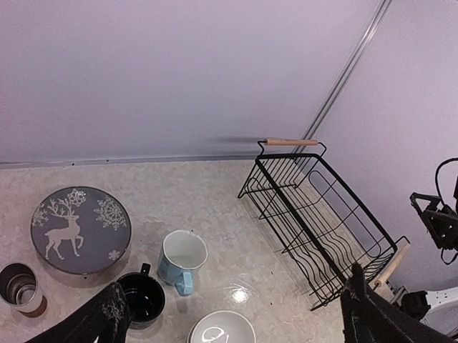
lateral move to align with the white bowl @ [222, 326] = left 14 mm
the white bowl vertical misalignment, end effector frame = down 334 mm
TCP advance needed to reach the white bowl = 170 mm
